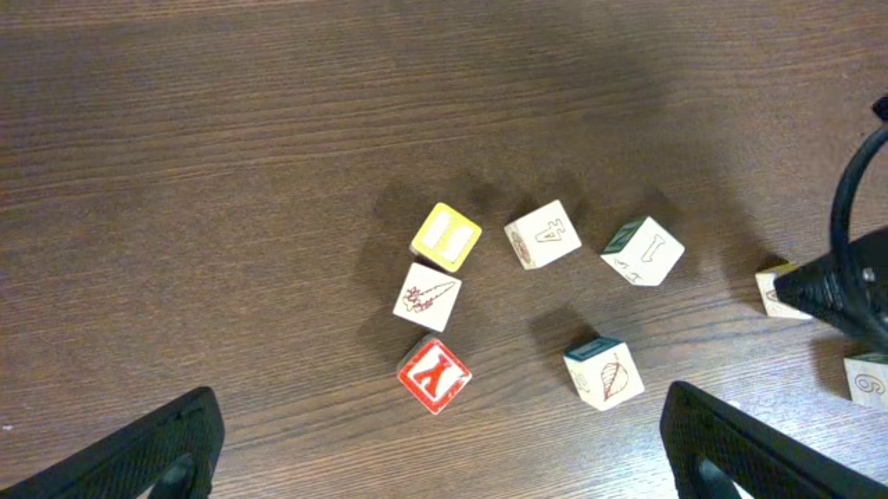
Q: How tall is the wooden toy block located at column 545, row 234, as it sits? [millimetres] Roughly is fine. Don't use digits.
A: thirty-one millimetres
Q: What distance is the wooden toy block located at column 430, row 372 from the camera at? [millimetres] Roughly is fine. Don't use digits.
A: two hundred forty-four millimetres
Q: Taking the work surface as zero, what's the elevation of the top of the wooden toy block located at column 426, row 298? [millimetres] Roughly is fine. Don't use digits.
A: thirty-one millimetres
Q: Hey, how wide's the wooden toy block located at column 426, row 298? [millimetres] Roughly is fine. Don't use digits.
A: thirty millimetres
